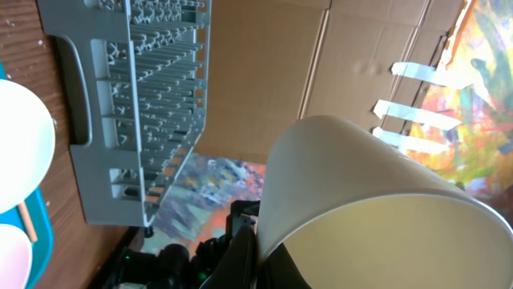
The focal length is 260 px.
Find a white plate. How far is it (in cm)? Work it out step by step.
Position in the image: (27, 131)
Opposite edges: (27, 89), (27, 196)
Span in the image = 196 - 89 = 107 px
Real span ~ 10.5 cm
Distance from the camera = focal length * real span / span in the image = 260 * 10.5 / 107 = 25.5 cm
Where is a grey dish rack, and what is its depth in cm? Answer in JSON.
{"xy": [129, 117], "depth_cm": 37.0}
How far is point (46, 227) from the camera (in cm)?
33.6
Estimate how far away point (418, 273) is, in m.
0.10
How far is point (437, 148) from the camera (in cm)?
103.3
